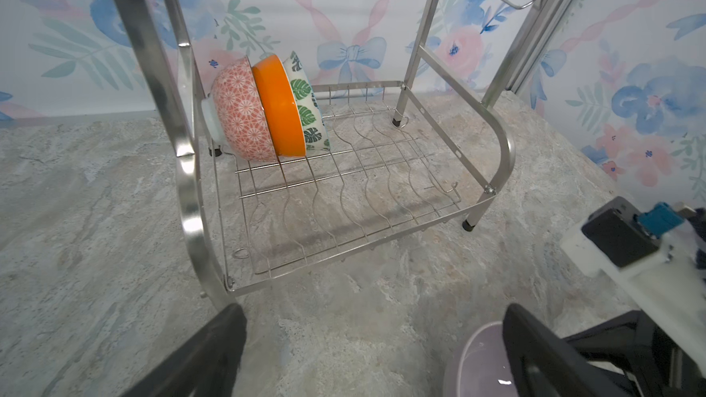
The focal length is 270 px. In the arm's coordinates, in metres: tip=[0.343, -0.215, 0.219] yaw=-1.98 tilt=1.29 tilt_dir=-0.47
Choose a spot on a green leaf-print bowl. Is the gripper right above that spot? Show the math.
Green leaf-print bowl: pixel (309, 106)
Spot straight below the gripper: below the image
Error right in the image ≈ -0.059 m
Error up in the image ≈ 0.215 m
Image right, in the arm's axes = (cos(yaw), sin(yaw)) = (cos(-1.98), sin(-1.98)) = (-0.398, -0.917)
Image up, in the arm's axes = (-sin(yaw), cos(yaw)) = (0.917, -0.398)
Move = error right × image right + error up × image up = -0.059 × (-0.398, -0.917) + 0.215 × (0.917, -0.398) = (0.221, -0.031) m
New position = tip + move = (0.343, -0.215) + (0.221, -0.031) = (0.564, -0.246) m
Distance to move = √(0.221² + (-0.031)²) = 0.223 m
Lined up (within 0.02 m)? 0.223 ≥ 0.02, so no
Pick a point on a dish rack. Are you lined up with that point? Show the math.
Dish rack: pixel (183, 149)
Spot straight below the gripper: below the image
Error right in the image ≈ -0.127 m
Error up in the image ≈ 0.110 m
Image right, in the arm's axes = (cos(yaw), sin(yaw)) = (cos(-1.98), sin(-1.98)) = (-0.398, -0.917)
Image up, in the arm's axes = (-sin(yaw), cos(yaw)) = (0.917, -0.398)
Move = error right × image right + error up × image up = -0.127 × (-0.398, -0.917) + 0.110 × (0.917, -0.398) = (0.151, 0.073) m
New position = tip + move = (0.343, -0.215) + (0.151, 0.073) = (0.494, -0.142) m
Distance to move = √(0.151² + 0.073²) = 0.168 m
Lined up (within 0.02 m)? 0.168 ≥ 0.02, so no
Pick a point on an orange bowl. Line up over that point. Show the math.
Orange bowl: pixel (280, 110)
Spot straight below the gripper: below the image
Error right in the image ≈ -0.085 m
Error up in the image ≈ 0.204 m
Image right, in the arm's axes = (cos(yaw), sin(yaw)) = (cos(-1.98), sin(-1.98)) = (-0.398, -0.917)
Image up, in the arm's axes = (-sin(yaw), cos(yaw)) = (0.917, -0.398)
Move = error right × image right + error up × image up = -0.085 × (-0.398, -0.917) + 0.204 × (0.917, -0.398) = (0.221, -0.003) m
New position = tip + move = (0.343, -0.215) + (0.221, -0.003) = (0.564, -0.218) m
Distance to move = √(0.221² + (-0.003)²) = 0.221 m
Already lined up (within 0.02 m)? 0.221 ≥ 0.02, so no
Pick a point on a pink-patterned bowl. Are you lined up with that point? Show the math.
Pink-patterned bowl: pixel (239, 112)
Spot straight below the gripper: below the image
Error right in the image ≈ -0.122 m
Error up in the image ≈ 0.192 m
Image right, in the arm's axes = (cos(yaw), sin(yaw)) = (cos(-1.98), sin(-1.98)) = (-0.398, -0.917)
Image up, in the arm's axes = (-sin(yaw), cos(yaw)) = (0.917, -0.398)
Move = error right × image right + error up × image up = -0.122 × (-0.398, -0.917) + 0.192 × (0.917, -0.398) = (0.225, 0.035) m
New position = tip + move = (0.343, -0.215) + (0.225, 0.035) = (0.568, -0.180) m
Distance to move = √(0.225² + 0.035²) = 0.228 m
Lined up (within 0.02 m)? 0.228 ≥ 0.02, so no
